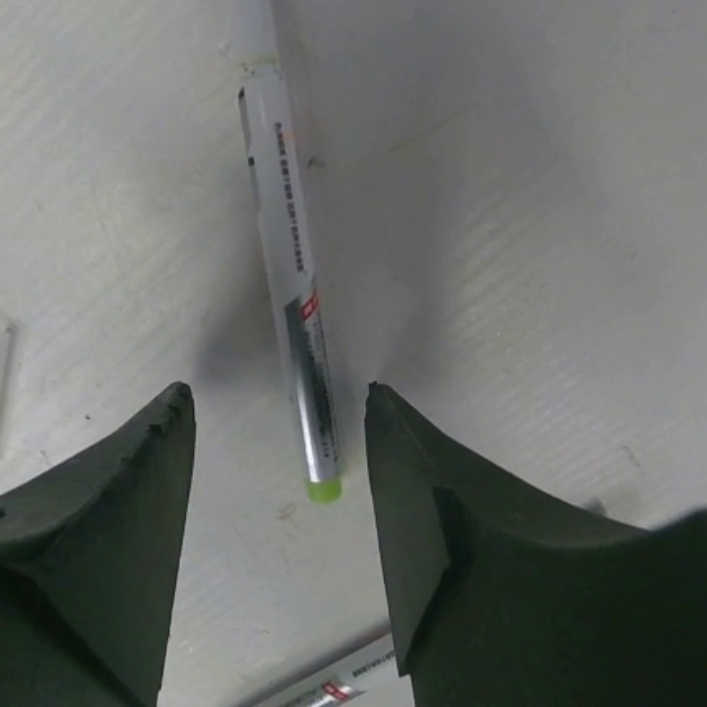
For the fingers to line up with the small light green plastic cap, the hand should shift 0.4 inches to the right.
The camera is separated from the small light green plastic cap by 6.3 inches.
The camera's distance to the white pen @ (275,167) comes out to 5.3 inches.
